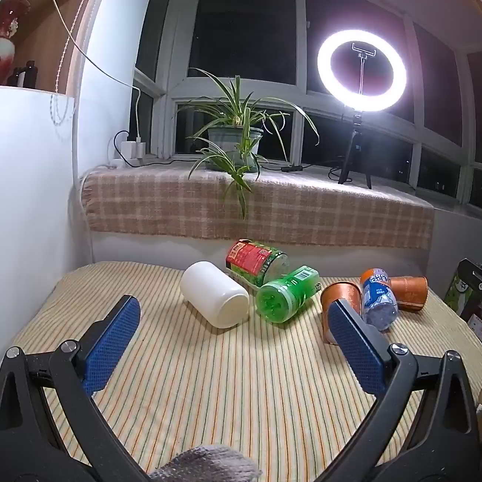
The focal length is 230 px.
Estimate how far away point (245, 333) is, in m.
0.313
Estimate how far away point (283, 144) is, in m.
1.154
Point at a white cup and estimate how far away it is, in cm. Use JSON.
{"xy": [219, 298], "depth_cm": 29.4}
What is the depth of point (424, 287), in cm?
31.8
